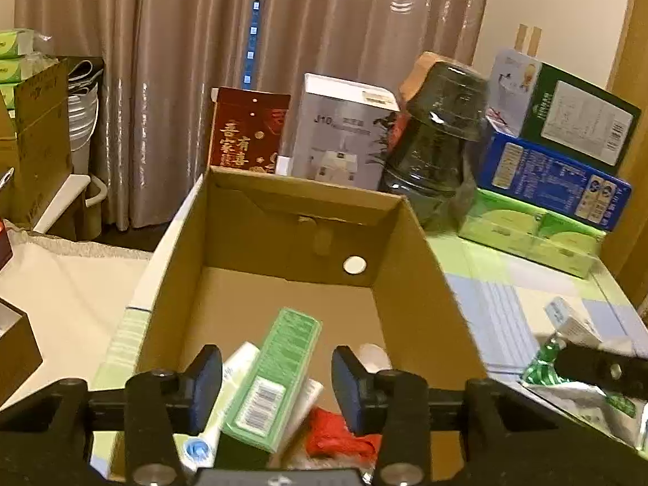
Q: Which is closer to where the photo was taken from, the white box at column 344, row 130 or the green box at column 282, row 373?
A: the green box
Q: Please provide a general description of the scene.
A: An open cardboard box containing several packaged items stands on a table indoors, with black gripper parts in the foreground. Various packages and a dark container are arranged behind and beside it. Curtains hang in the background.
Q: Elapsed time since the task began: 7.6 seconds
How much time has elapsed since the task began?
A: The elapsed time since the task began is 7.6 seconds.
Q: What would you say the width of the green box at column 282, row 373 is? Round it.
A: 3 cm
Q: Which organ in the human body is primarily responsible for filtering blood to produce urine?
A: The kidney
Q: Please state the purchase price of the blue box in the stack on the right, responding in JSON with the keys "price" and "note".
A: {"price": null, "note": "The purchase price cannot be determined from the photo."}
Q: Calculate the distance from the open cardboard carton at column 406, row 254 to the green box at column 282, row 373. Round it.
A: 22 cm
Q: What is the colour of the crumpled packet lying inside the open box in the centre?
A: Bright red
